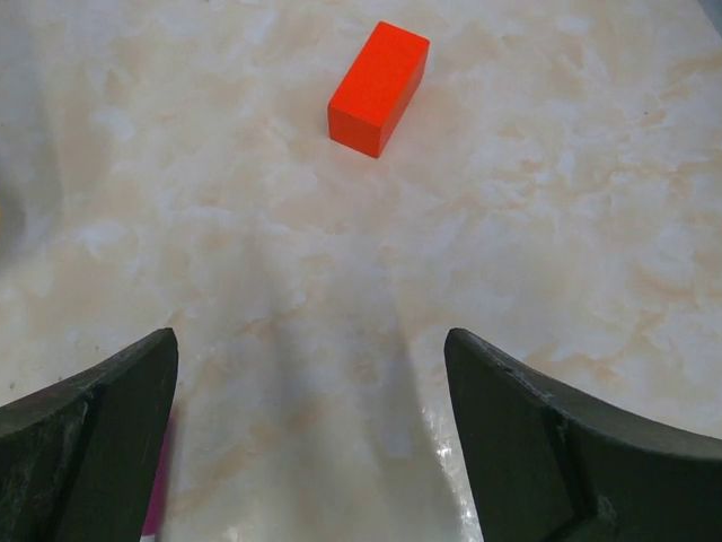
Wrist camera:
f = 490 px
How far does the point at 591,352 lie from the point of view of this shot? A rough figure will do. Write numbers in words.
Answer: One hundred ninety-nine millimetres
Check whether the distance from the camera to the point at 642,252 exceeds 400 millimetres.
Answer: No
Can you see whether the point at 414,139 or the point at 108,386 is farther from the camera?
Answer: The point at 414,139
